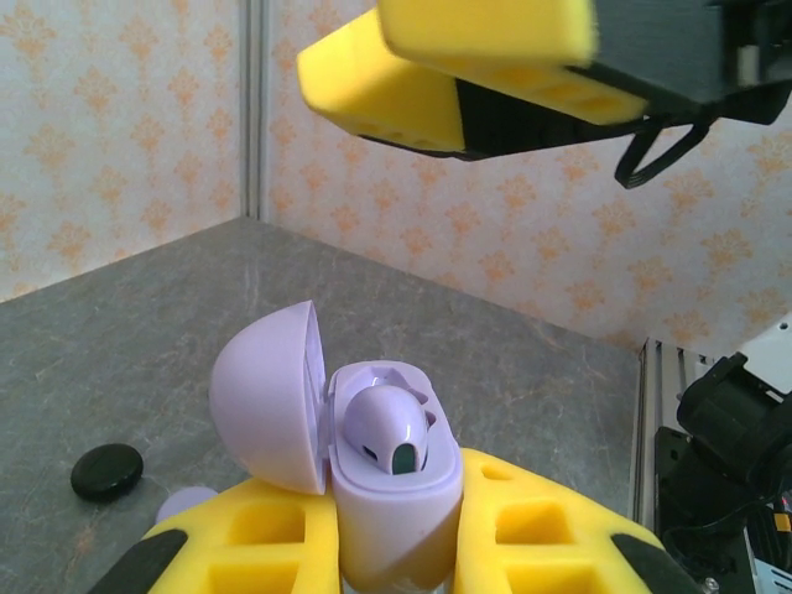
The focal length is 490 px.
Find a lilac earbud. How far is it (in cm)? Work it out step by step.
Position in the image: (386, 426)
Opposite edges: (385, 385), (385, 472)
Span in the image = 472 − 385 = 87 px
Real span ≈ 1.2 cm
Distance from the camera = focal length × real span / span in the image = 490 × 1.2 / 87 = 6.8 cm
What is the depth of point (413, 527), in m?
0.066
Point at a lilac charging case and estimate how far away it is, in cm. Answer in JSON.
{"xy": [279, 413], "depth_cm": 6.4}
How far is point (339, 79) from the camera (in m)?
0.145
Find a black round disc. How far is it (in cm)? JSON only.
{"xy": [108, 470], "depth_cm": 37.2}
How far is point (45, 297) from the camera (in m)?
0.591
